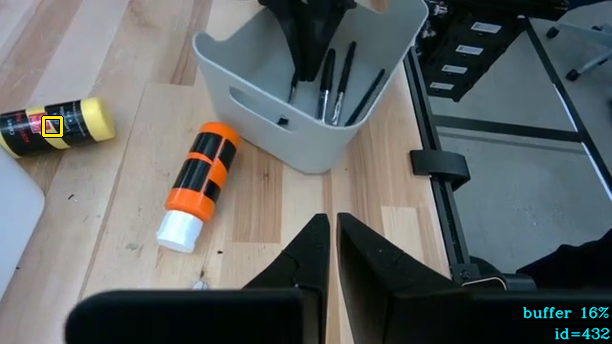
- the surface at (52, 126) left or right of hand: Left.
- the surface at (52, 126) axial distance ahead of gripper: 126mm.
